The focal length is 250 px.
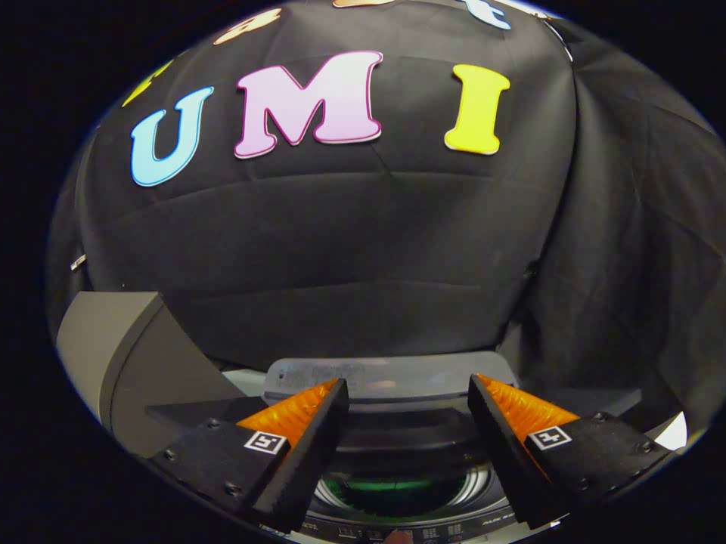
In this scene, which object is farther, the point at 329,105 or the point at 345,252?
the point at 345,252

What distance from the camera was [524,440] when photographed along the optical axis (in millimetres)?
56

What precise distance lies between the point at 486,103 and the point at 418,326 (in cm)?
79.4

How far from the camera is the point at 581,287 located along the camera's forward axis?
0.483 m

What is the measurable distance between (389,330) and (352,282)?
239mm

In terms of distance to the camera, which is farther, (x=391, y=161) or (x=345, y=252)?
(x=345, y=252)

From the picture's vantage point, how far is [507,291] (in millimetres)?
718

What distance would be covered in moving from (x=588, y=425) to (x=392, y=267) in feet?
2.061

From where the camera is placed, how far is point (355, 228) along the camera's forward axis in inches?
23.96

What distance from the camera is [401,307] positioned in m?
0.737

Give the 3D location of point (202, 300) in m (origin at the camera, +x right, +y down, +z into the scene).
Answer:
(-0.551, 0.099, 0.705)

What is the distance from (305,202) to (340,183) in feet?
0.326

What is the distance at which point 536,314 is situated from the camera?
2.172ft

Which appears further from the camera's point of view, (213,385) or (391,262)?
(391,262)

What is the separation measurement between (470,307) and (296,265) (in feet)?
1.830

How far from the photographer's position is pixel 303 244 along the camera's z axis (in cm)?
62.6

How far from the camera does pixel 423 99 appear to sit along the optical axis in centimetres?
42.8

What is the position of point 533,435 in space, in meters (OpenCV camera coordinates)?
(0.057, 0.068, 0.053)

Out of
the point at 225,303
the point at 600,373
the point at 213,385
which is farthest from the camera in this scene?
the point at 225,303

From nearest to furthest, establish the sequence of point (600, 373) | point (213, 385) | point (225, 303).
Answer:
point (213, 385)
point (600, 373)
point (225, 303)

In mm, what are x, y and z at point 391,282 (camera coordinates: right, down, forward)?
(78, 33, 688)

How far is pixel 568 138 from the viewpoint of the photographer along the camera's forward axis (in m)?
0.415

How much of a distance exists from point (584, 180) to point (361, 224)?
63.2 centimetres
